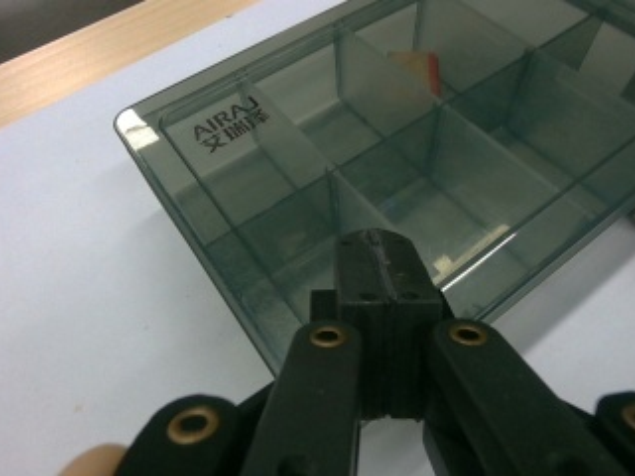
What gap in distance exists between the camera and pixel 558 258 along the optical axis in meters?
0.12

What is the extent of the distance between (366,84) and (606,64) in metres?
0.10

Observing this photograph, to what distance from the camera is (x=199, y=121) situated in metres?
0.17

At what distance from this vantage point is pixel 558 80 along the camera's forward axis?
6.45 inches

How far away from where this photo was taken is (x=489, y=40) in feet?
0.59

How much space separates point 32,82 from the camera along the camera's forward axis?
11.26 inches

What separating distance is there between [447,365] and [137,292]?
0.15m

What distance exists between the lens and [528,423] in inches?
1.89

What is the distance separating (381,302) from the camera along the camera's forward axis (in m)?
0.07

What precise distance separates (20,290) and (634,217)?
253 millimetres

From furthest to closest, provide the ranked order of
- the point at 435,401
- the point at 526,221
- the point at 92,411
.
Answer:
the point at 92,411 > the point at 526,221 > the point at 435,401

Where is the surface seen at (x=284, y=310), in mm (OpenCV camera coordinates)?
(-12, 27, 161)

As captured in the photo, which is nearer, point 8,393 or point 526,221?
point 526,221

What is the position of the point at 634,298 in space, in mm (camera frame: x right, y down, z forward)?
(118, 23, 154)

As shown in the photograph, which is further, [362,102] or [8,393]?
[362,102]

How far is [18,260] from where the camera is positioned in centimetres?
18.7

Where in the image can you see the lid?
(421,68)
